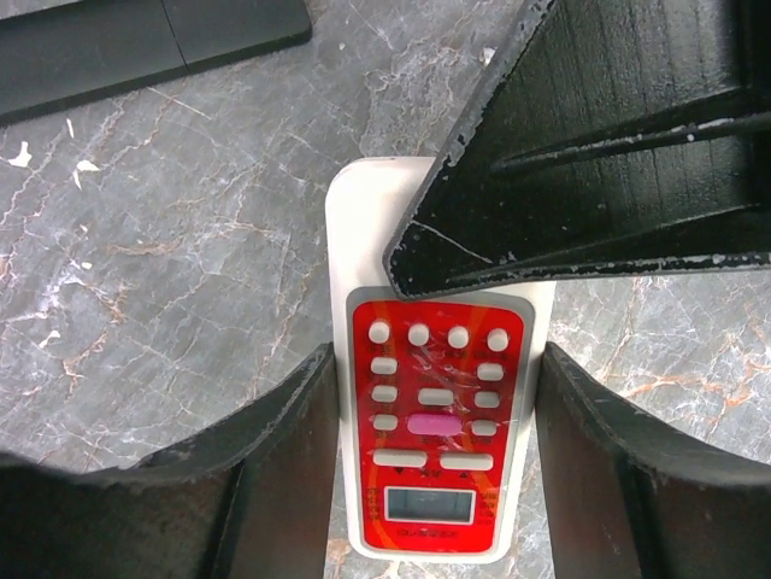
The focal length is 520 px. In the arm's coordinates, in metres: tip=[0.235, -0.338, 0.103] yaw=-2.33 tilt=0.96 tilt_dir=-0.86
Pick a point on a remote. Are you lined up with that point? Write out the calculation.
Remote: pixel (437, 356)
Where the gripper would land if lowered vertically: (441, 356)
Error right in the picture ≈ -0.004 m
Error up in the picture ≈ 0.001 m
Picture right, in the arm's axes = (cos(yaw), sin(yaw)) = (cos(-2.33), sin(-2.33)) = (-0.688, -0.725)
Picture up, in the arm's axes = (-sin(yaw), cos(yaw)) = (0.725, -0.688)
Move = error right × picture right + error up × picture up = -0.004 × (-0.688, -0.725) + 0.001 × (0.725, -0.688) = (0.003, 0.002) m
Goal = tip + move = (0.235, -0.338) + (0.003, 0.002) = (0.238, -0.336) m
Length of the move = √(0.003² + 0.002²) = 0.004 m
Lined up (within 0.02 m)? 0.004 < 0.02, so yes
